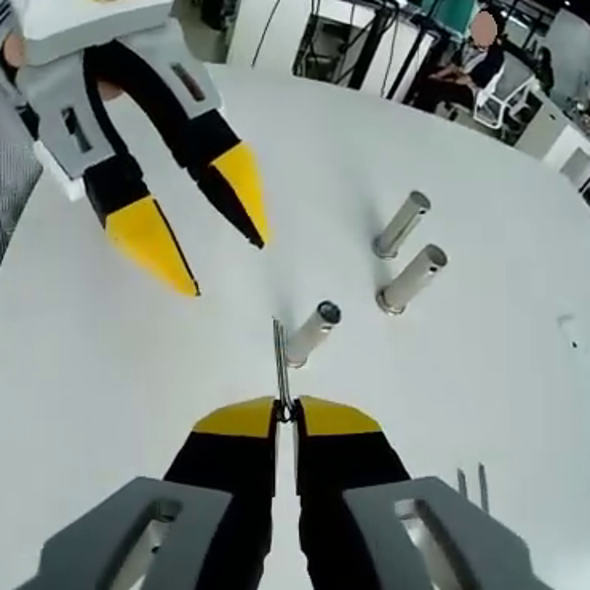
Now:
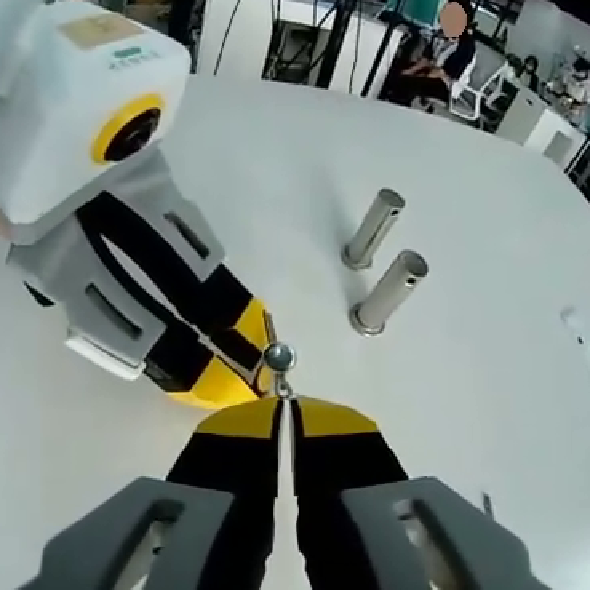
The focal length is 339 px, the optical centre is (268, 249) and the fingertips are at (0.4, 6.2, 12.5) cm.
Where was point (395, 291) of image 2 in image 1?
[418, 278]
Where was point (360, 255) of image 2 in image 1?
[388, 246]
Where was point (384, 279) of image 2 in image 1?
[408, 267]
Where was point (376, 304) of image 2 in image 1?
[400, 288]
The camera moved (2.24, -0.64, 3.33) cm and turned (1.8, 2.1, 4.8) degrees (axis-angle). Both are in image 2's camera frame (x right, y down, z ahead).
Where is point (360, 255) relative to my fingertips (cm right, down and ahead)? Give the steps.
Match in image 1: (388, 246)
Lens distortion: too large to triangulate
Estimated depth ≈ 24.1 cm
Right of the camera ≈ 6.7 cm
Down from the camera ≈ 0.4 cm
Offset = (right, down, depth) − fingertips = (6.7, 0.4, 24.1) − (0.4, 6.2, 12.5) = (6.3, -5.8, 11.6) cm
Between the fingers? no
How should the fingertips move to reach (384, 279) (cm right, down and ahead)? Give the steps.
Match in image 1: (408, 267)
Lens distortion: too large to triangulate
Estimated depth ≈ 18.9 cm
Right of the camera ≈ 6.7 cm
Down from the camera ≈ 1.8 cm
Offset = (right, down, depth) − fingertips = (6.7, 1.8, 18.9) − (0.4, 6.2, 12.5) = (6.3, -4.4, 6.4) cm
Between the fingers? no
